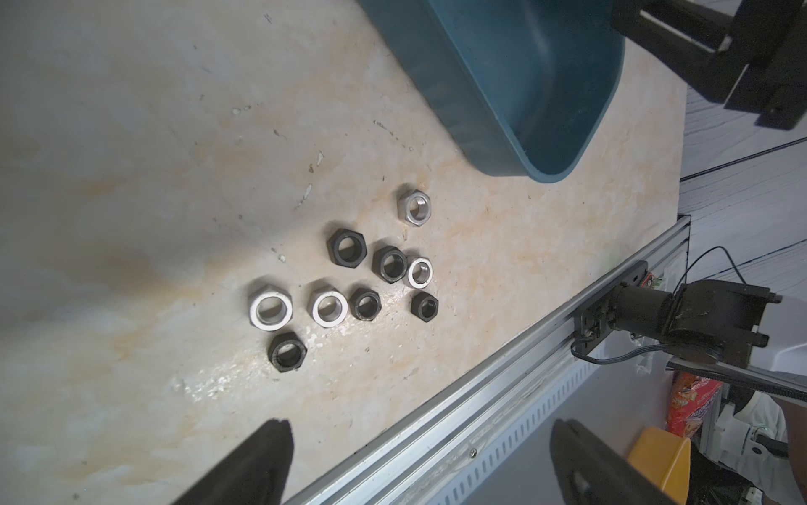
[request] In this wrist-cam shot, is the small black nut at (287, 348) on the left or the right side of the fingers?
[reply] left
[request] I'm the arm. In my wrist camera, how far is the silver nut at (416, 204) above or below where I'm pointing, in mm? A rough figure will do.
[reply] 29 up
[request] How far forward of the tool tip is the silver nut at (416, 204), along the tool axis, in mm? A rough figure will do.
[reply] 159
[request] Determine if the end effector, advanced 30 mm along its pointing direction, would still be short of the small black nut at (287, 348).
[reply] Yep
[request] Please report the left/right offset of the silver nut at (416, 204) from the gripper. Use mm. A rough figure will do.
[reply] 3 right
